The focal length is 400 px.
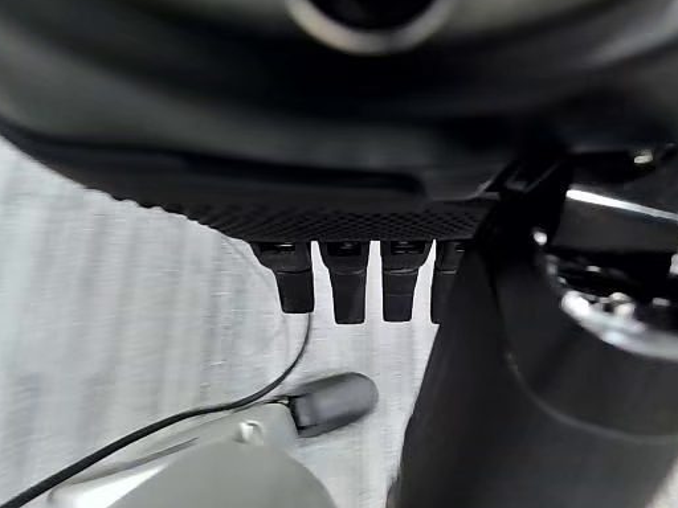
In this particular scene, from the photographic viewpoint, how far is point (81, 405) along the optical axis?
0.60 m

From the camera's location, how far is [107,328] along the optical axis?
63.7cm

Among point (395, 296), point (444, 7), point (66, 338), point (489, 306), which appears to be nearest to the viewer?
point (444, 7)

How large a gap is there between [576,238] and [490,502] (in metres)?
0.05

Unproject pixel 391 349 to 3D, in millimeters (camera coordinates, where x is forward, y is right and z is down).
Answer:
(641, 86, 157)

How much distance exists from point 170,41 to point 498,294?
59 millimetres

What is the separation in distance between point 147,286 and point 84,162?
2.130 feet

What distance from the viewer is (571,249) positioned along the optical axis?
6.2 centimetres

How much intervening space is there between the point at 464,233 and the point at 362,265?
6.0 cm

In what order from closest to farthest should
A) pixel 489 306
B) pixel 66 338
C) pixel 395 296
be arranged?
1. pixel 489 306
2. pixel 395 296
3. pixel 66 338

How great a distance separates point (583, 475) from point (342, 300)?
0.12 m

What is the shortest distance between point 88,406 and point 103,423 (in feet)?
0.11

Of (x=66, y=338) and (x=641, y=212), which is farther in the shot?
(x=66, y=338)

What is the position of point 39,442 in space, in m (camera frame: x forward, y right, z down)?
(0.578, -0.402, 0.257)

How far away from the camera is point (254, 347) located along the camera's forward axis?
634 millimetres

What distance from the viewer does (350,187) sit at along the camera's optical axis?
0.216 ft

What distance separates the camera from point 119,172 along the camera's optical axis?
6.7 centimetres

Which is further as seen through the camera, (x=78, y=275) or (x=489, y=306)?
(x=78, y=275)

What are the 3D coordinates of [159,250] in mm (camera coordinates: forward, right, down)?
(683, -282, -3)

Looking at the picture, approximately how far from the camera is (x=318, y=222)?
0.09 m

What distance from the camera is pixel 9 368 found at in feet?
2.01

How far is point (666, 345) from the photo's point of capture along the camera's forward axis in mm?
52

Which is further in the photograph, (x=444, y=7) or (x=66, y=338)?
(x=66, y=338)
